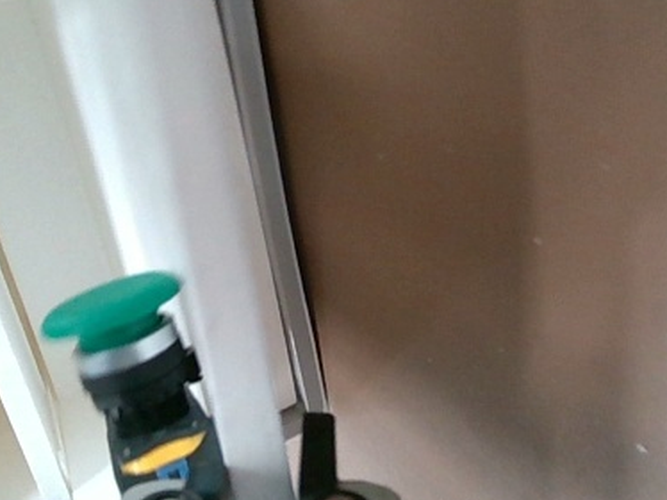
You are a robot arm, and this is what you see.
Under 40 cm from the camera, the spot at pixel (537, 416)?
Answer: yes
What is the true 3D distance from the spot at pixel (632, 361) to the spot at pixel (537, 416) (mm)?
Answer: around 52 mm
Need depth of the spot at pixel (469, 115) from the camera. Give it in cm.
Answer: around 20.1 cm
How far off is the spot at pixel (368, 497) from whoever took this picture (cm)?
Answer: around 13.5 cm
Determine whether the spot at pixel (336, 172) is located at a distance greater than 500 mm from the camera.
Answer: no
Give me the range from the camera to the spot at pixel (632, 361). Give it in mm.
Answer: around 175 mm
